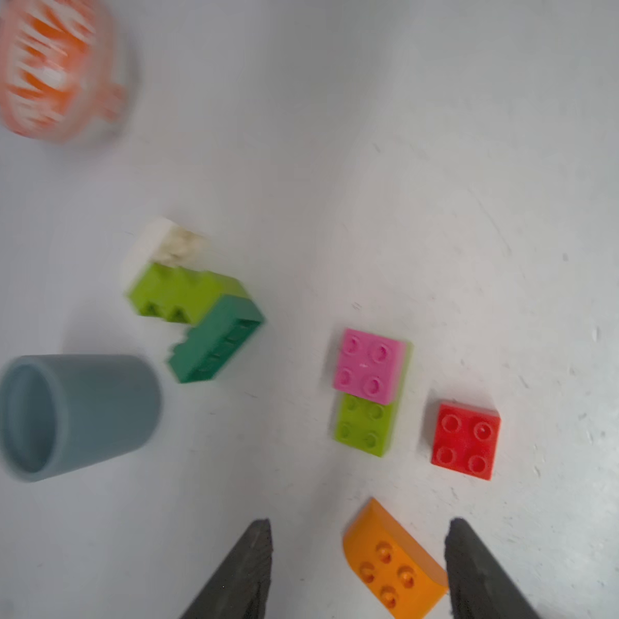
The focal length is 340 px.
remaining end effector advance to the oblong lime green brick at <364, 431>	88 mm
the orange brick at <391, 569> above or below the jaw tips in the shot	below
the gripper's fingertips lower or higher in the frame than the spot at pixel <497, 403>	lower
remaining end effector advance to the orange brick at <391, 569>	48 mm
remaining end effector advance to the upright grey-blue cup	109 mm
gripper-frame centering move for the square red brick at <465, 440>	62 mm right; 35 mm down
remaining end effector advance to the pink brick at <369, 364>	96 mm
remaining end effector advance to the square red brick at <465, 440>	70 mm
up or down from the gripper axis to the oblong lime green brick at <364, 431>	down
